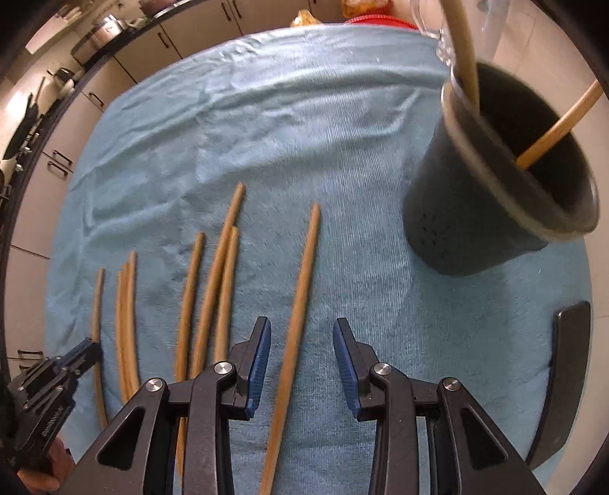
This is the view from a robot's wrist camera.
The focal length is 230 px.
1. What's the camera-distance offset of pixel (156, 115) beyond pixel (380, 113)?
Estimated 5.3 cm.
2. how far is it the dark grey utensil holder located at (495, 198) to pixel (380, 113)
Best guess: 15.1 cm.
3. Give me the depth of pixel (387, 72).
Pixel (387, 72) sits about 16.6 cm away.
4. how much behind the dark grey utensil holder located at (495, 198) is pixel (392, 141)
Around 10.0 cm, I think.
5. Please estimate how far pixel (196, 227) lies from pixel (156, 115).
About 19.9 cm apart.
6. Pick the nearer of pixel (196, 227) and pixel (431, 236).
Looks like pixel (431, 236).
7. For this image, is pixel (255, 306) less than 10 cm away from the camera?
no
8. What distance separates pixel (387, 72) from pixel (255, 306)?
Close to 25.3 cm.
